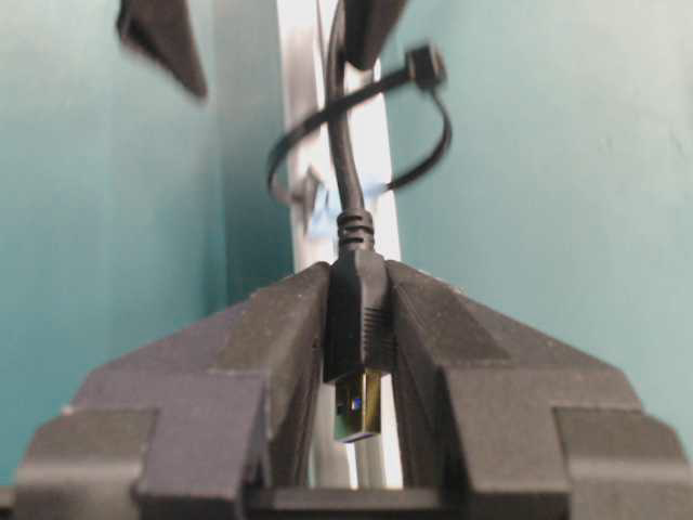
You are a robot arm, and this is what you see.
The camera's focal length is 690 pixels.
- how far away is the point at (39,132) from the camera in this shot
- Looks like 223 millimetres.
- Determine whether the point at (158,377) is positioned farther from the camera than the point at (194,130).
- no
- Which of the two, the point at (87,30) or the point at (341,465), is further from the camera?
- The point at (87,30) is the farther one.
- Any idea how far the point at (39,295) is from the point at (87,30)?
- Just about 91 millimetres.
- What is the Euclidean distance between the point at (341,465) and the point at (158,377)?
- ~107 millimetres
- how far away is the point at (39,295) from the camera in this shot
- It's roughly 210 millimetres from the lens.
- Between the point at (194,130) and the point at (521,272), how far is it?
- roughly 116 millimetres
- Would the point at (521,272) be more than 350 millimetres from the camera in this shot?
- no
